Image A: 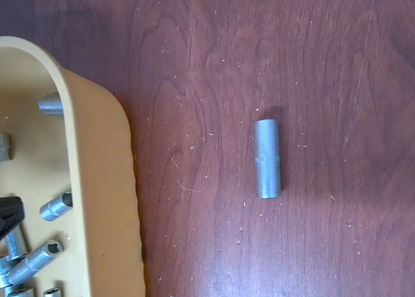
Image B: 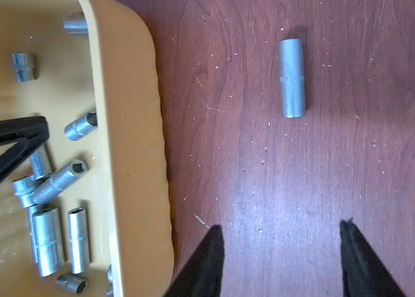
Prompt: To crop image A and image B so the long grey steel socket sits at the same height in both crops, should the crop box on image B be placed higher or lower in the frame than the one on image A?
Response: higher

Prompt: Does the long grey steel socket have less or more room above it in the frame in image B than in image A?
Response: less

